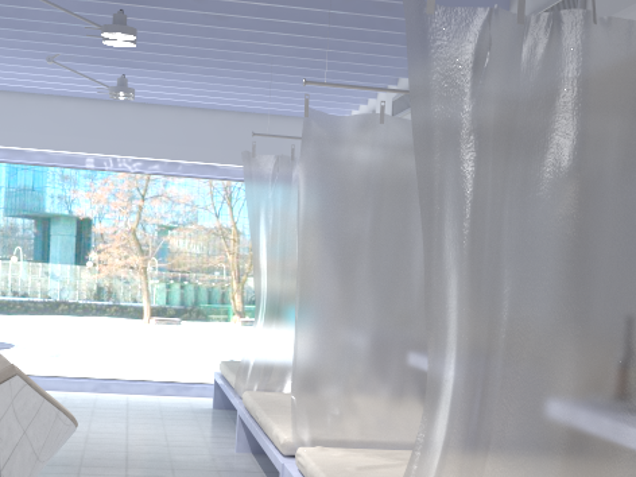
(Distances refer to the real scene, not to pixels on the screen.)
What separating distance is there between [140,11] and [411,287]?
7.80 ft

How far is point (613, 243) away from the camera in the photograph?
124 inches

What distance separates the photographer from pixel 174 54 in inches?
303

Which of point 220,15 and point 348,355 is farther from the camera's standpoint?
point 220,15

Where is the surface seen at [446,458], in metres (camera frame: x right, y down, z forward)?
(0.33, 0.57, 3.04)

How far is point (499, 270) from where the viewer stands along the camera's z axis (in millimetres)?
3123

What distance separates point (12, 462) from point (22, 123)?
5.95m

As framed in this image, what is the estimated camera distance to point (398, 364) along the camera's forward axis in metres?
5.29

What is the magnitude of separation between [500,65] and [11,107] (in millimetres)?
7487

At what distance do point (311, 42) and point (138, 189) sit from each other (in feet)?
16.7

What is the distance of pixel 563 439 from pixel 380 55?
444 centimetres

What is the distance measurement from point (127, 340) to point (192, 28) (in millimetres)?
5406

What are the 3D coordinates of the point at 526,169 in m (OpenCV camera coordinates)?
(0.54, -0.18, 3.13)

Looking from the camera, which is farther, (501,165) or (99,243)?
(99,243)

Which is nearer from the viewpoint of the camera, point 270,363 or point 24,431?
point 24,431

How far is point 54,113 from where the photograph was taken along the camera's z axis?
10.0 m

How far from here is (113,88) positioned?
26.3 feet

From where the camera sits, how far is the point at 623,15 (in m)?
4.46

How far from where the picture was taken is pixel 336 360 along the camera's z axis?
5281mm

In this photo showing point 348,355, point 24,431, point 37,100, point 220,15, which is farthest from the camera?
point 37,100

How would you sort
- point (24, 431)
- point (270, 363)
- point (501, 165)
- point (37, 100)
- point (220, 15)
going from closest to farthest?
point (501, 165) < point (24, 431) < point (220, 15) < point (270, 363) < point (37, 100)

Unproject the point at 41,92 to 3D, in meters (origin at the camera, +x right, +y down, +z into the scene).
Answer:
(-2.26, -1.18, 9.98)

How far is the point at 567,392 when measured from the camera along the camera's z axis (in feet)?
10.2
